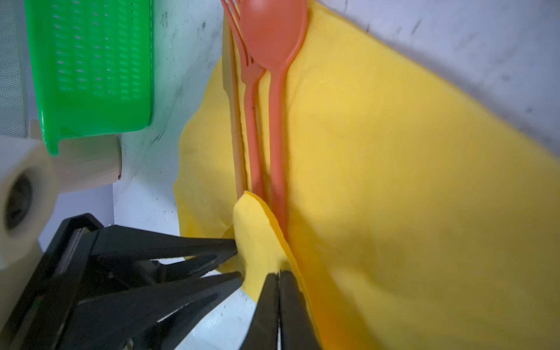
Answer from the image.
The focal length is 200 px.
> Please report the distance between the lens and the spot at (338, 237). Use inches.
Roughly 3.5 inches from the viewpoint.
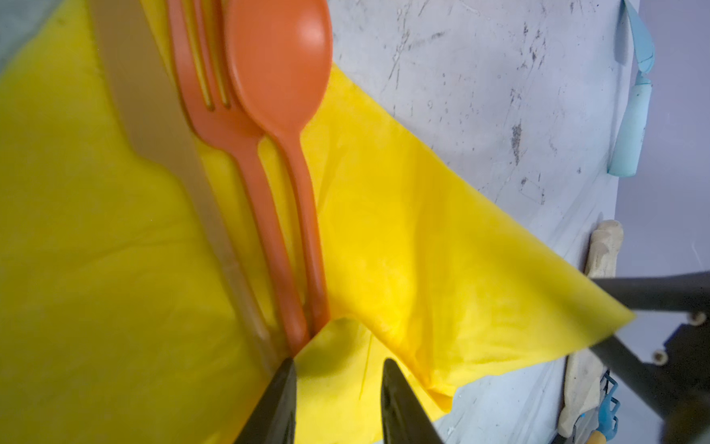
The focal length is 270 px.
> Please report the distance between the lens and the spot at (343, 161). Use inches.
Roughly 4.2 inches from the viewpoint.
